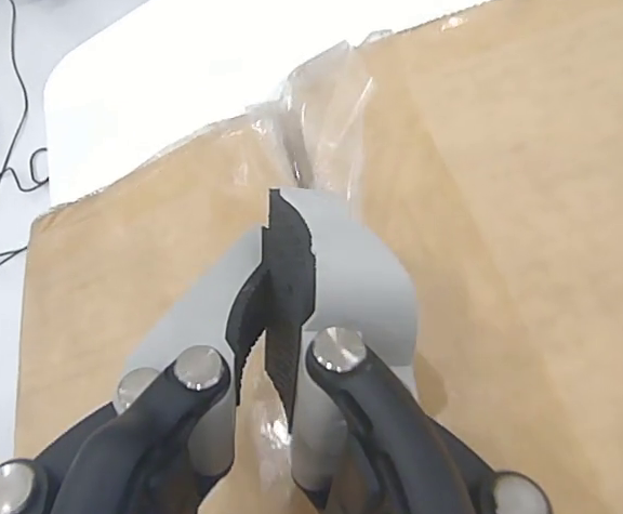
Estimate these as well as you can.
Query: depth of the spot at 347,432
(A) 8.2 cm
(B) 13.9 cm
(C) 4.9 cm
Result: (A)
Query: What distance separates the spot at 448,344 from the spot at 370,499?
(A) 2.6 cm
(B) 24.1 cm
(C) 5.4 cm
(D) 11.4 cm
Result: (C)
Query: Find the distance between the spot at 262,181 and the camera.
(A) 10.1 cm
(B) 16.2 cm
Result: (B)
